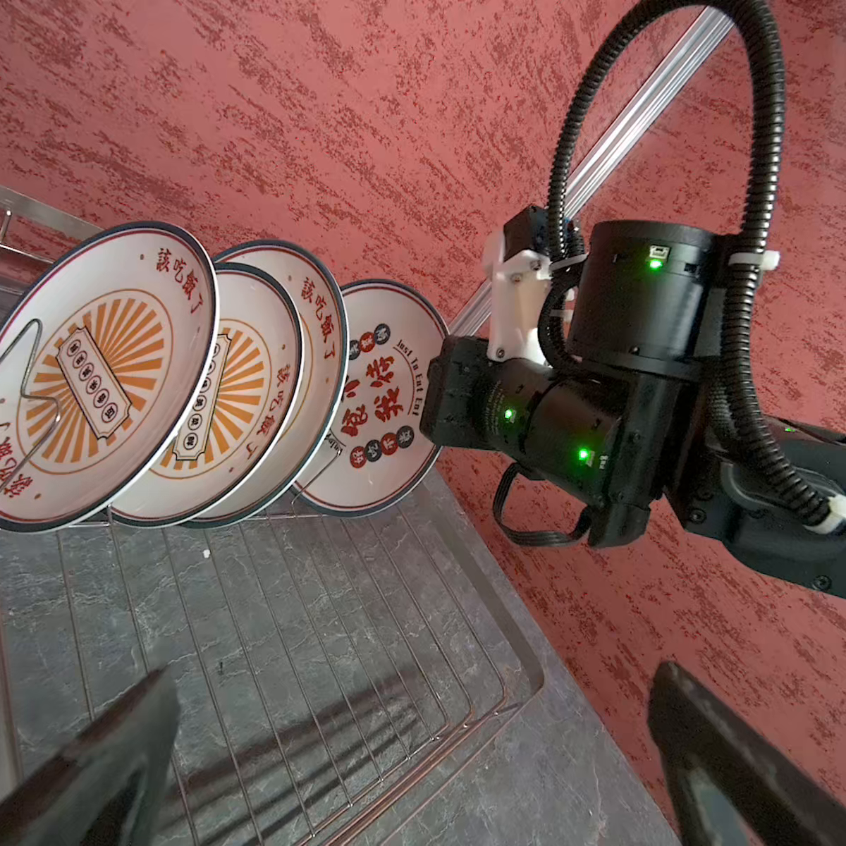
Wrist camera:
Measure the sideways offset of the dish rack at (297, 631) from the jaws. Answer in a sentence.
With respect to the gripper tips, the lateral displacement of the dish rack at (297, 631) is 0.086 metres to the left.
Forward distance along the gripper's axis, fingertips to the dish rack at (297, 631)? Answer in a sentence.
In the gripper's forward direction, the gap from the tips to the dish rack at (297, 631) measures 0.202 metres.
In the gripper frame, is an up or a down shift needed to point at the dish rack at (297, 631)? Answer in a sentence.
In the tool frame, pointing straight at the dish rack at (297, 631) requires the gripper to move down.
